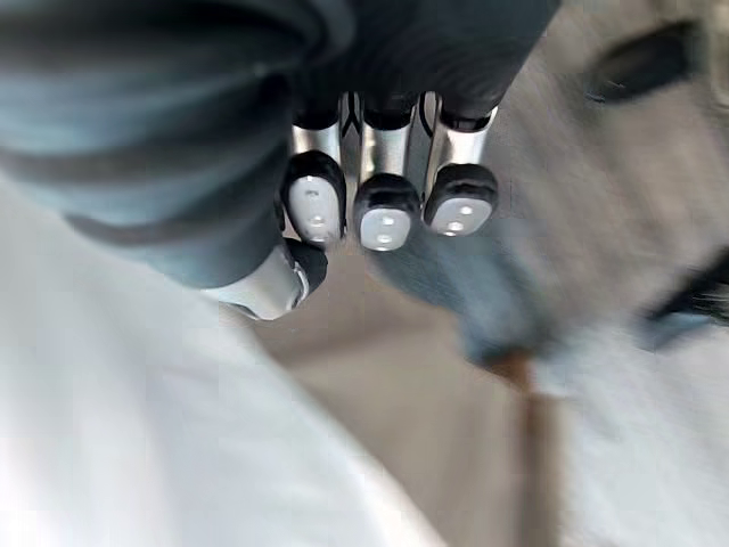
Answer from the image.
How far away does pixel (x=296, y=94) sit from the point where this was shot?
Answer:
69 mm
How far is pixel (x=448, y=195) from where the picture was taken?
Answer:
103 mm
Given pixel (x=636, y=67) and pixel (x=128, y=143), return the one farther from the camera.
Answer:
pixel (x=636, y=67)
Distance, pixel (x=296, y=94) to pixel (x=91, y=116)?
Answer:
39 mm
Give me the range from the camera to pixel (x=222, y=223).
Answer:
63 mm
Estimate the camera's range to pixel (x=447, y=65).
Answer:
67 mm
